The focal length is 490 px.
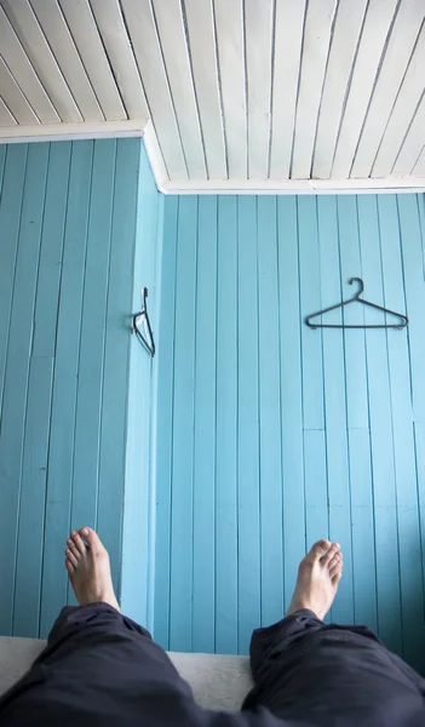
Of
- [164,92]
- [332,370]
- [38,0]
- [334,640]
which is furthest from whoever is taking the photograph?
[332,370]

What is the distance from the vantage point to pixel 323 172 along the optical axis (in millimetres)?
1904

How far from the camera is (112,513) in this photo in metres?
1.41

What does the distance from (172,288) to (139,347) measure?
38cm

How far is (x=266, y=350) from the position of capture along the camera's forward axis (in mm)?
1826

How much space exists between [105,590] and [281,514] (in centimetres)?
73

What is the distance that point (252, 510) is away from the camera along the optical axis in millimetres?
1705

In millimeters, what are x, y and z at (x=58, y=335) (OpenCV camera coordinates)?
(-481, -89, 1538)

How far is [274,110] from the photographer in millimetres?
1595

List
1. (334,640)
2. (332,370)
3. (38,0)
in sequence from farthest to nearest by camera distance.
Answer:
(332,370) > (38,0) > (334,640)

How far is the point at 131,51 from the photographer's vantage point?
1.38 metres

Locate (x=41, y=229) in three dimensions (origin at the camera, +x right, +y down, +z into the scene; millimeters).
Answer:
(-564, -442, 1625)

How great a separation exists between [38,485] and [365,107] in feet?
5.08

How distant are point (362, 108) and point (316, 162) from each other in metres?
0.30

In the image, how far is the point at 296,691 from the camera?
73cm

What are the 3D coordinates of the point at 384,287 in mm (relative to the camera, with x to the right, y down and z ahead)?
(651, -286, 1860)

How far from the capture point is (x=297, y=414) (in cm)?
177

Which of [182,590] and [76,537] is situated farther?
[182,590]

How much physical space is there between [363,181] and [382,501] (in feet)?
3.98

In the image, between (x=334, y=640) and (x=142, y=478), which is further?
(x=142, y=478)

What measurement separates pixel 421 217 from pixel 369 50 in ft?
2.41

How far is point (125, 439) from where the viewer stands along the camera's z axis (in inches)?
56.9

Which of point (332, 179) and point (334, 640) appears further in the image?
point (332, 179)
